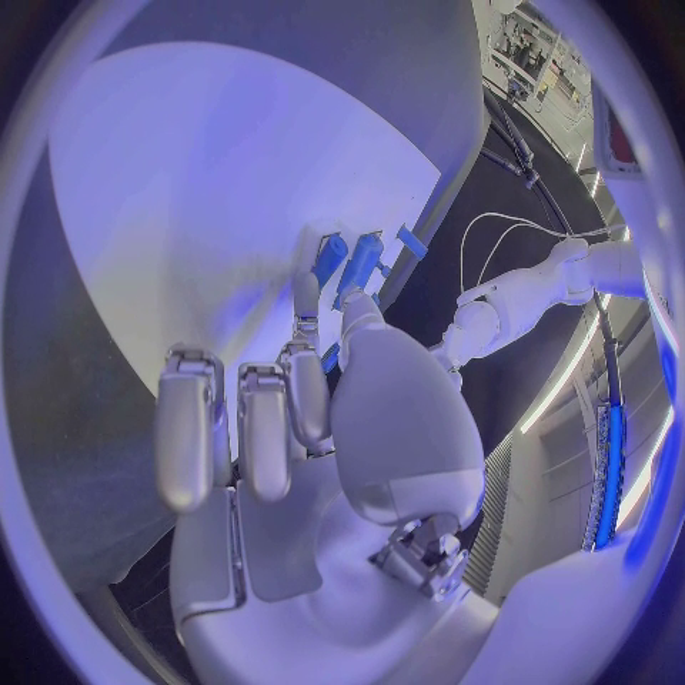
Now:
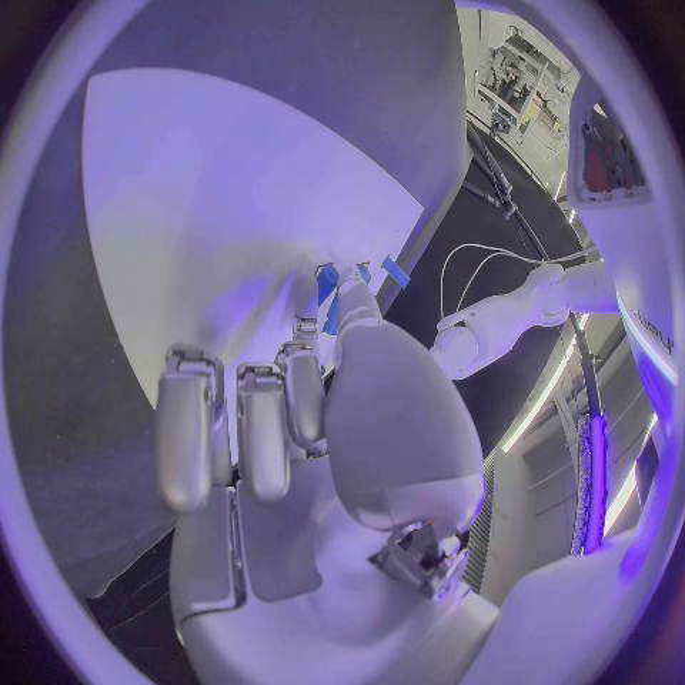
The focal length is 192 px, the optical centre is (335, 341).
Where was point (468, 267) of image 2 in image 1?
[490, 237]
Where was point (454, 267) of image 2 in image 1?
[475, 237]
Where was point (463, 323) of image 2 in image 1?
[484, 297]
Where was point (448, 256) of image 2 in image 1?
[469, 225]
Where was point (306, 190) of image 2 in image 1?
[300, 153]
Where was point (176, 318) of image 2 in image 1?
[165, 311]
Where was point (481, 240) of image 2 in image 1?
[503, 209]
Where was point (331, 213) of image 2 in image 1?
[335, 178]
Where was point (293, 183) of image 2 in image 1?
[283, 146]
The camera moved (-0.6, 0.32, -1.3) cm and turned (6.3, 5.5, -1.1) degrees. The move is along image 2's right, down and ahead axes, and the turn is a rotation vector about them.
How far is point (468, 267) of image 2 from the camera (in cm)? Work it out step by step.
Same point in image 1: (490, 237)
Lens distortion: too large to triangulate
Depth by eye ~ 60.9 cm
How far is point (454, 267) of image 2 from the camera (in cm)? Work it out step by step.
Same point in image 1: (475, 237)
Lens distortion: too large to triangulate
Depth by eye ~ 63.8 cm
